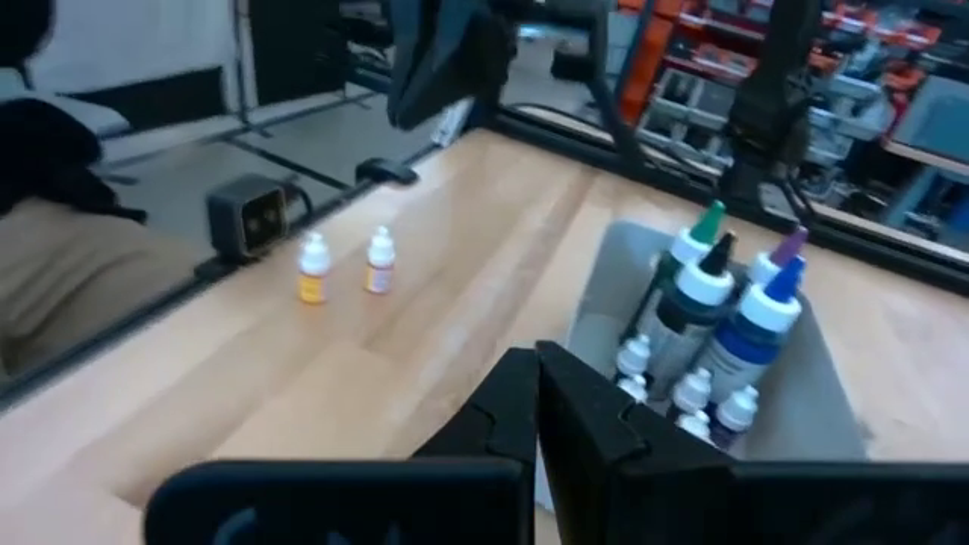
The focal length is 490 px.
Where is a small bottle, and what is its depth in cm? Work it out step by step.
Location: (382, 256)
Endpoints: (378, 293), (383, 228)
Size in the image = √((383 - 378)² + (293 - 228)²) = 65 px
True size ≈ 4.6 cm
Depth = focal length · true size / size in the image = 490 · 4.6 / 65 = 34.7 cm
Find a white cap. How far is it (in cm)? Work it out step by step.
Location: (738, 409)
Endpoints: (728, 429), (749, 387)
Size in the image = √((749 - 728)² + (429 - 387)²) = 47 px
True size ≈ 2.6 cm
Depth = focal length · true size / size in the image = 490 · 2.6 / 47 = 27.1 cm
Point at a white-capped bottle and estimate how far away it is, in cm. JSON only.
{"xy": [691, 391], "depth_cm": 27.6}
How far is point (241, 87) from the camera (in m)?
2.399
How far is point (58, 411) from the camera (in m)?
0.230
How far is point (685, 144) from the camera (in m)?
2.078
